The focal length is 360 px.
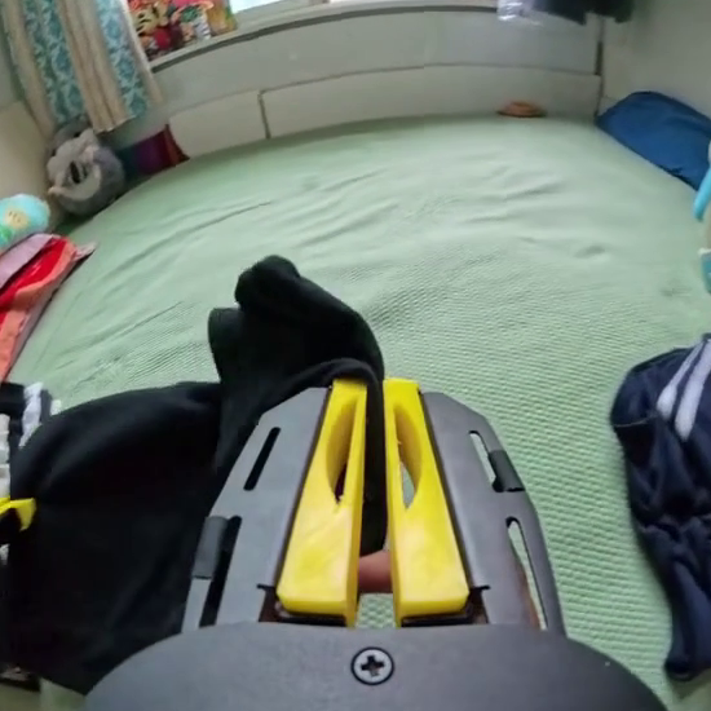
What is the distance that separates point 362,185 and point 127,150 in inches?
50.67

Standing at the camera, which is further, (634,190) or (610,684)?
(634,190)

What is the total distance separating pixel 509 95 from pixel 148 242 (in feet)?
4.959

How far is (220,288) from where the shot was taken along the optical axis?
63.2cm

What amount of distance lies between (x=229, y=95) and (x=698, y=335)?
5.719 feet

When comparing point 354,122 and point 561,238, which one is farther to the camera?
point 354,122

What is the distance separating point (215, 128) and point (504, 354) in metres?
1.596

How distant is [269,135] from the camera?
4.665 feet

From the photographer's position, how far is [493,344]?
432 millimetres

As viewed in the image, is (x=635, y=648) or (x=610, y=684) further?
(x=635, y=648)

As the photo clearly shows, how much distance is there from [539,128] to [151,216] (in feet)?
4.583

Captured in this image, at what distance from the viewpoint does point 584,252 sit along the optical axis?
53.9 cm

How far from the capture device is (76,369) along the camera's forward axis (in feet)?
1.897

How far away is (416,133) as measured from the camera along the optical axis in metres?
1.163

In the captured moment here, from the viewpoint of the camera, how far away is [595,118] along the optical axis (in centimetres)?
122.0

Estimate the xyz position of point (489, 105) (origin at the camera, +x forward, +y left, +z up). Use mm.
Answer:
(1307, -548, 1103)

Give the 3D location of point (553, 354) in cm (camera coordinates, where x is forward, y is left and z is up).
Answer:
(40.2, -24.3, 0.5)

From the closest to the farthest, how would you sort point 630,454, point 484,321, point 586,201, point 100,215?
1. point 630,454
2. point 484,321
3. point 586,201
4. point 100,215

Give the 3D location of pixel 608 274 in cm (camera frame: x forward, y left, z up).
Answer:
(48.9, -40.3, 14.1)

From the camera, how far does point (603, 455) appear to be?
307 millimetres

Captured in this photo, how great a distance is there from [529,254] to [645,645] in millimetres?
567

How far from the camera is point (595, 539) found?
0.259 metres

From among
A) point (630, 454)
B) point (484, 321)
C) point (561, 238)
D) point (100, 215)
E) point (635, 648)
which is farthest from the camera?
point (100, 215)
